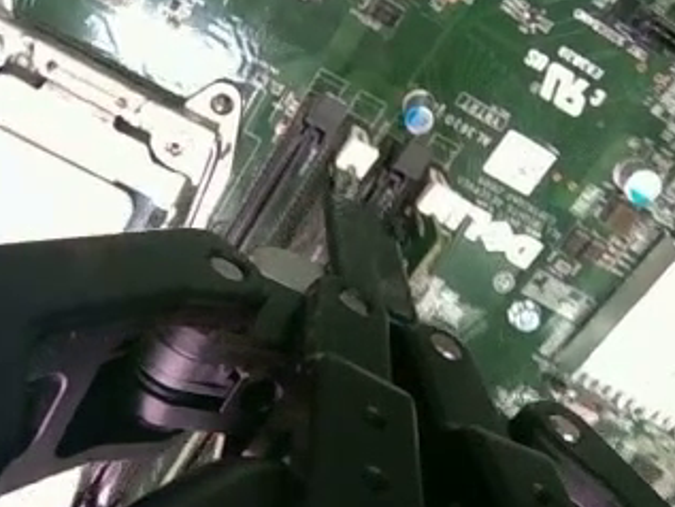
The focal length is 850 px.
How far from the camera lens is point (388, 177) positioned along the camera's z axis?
0.18 metres

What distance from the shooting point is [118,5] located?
181 millimetres

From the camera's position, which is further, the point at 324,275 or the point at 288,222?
the point at 288,222

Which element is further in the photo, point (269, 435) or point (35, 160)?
point (35, 160)

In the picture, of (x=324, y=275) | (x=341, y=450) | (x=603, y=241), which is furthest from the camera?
(x=603, y=241)

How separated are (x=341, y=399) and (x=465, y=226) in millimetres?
117

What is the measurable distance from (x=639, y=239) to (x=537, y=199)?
28mm

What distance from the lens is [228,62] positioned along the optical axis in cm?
18.7

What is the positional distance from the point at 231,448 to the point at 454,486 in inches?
1.22

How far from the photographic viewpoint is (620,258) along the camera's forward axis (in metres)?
0.21

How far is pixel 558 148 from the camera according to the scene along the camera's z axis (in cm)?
19.8

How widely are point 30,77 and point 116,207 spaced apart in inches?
1.35

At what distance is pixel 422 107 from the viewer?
186mm

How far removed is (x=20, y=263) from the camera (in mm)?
95

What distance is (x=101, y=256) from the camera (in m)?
0.10

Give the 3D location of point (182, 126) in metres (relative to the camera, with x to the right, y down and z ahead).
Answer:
(-0.035, -0.028, 0.190)

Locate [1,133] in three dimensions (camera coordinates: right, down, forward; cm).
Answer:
(-7.5, -2.7, 18.6)

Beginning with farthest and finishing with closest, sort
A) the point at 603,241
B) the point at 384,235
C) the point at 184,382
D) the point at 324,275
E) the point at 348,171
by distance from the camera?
the point at 603,241 > the point at 348,171 > the point at 384,235 > the point at 324,275 > the point at 184,382

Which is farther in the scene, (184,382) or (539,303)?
(539,303)

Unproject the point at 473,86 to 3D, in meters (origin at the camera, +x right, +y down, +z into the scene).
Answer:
(0.030, -0.037, 0.191)

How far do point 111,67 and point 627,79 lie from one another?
114mm

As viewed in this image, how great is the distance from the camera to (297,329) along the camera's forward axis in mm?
125

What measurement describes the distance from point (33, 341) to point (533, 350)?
163 mm
